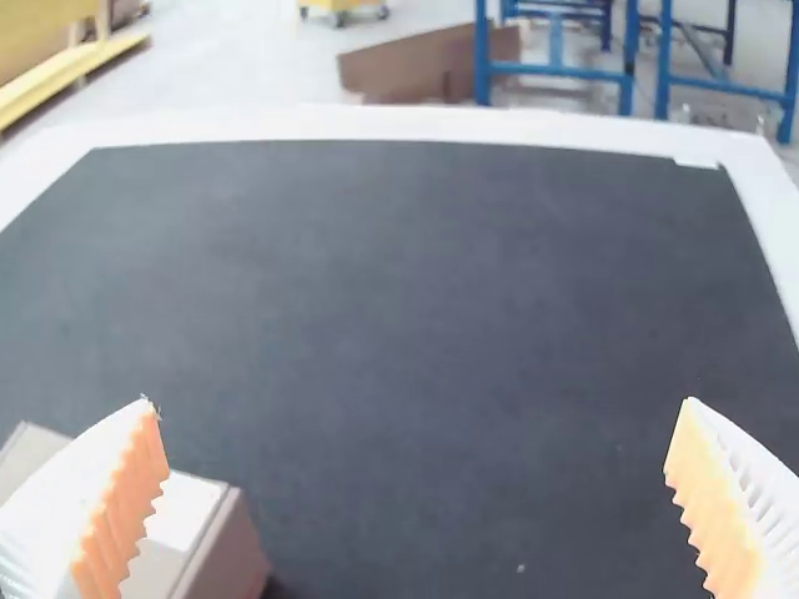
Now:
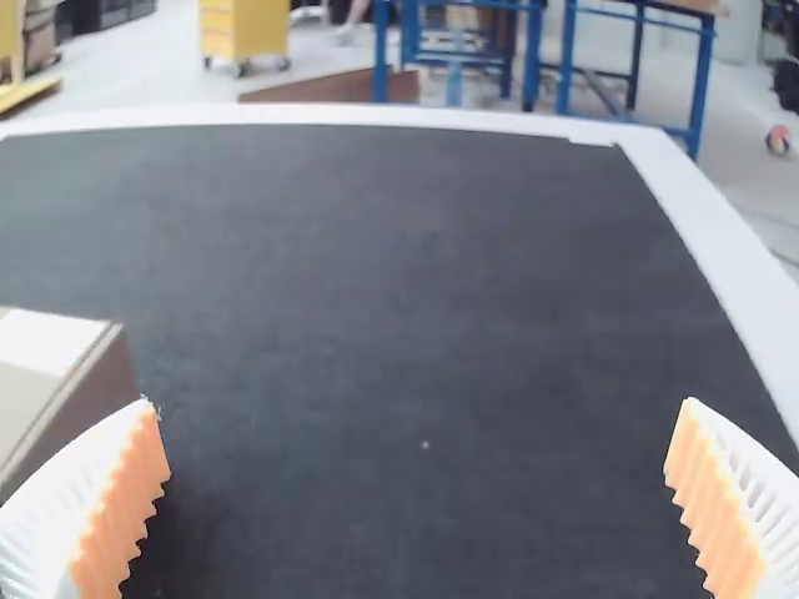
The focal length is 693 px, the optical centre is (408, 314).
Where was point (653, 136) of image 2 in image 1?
[757, 148]
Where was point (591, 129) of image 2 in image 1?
[695, 139]
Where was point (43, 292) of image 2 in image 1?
[140, 370]
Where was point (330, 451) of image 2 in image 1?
[429, 575]
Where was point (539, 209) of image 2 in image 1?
[644, 262]
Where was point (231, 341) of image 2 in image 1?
[336, 443]
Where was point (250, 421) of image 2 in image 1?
[355, 540]
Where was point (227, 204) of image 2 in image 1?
[328, 255]
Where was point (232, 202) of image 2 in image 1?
[333, 253]
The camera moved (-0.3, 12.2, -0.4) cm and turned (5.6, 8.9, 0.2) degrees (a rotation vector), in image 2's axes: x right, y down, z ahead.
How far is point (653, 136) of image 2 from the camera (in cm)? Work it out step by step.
Same point in image 1: (757, 148)
Lens distortion: too large to triangulate
Depth ≈ 103.0 cm
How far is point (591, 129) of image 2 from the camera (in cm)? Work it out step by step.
Same point in image 1: (695, 139)
Lens distortion: too large to triangulate
Depth ≈ 100.3 cm
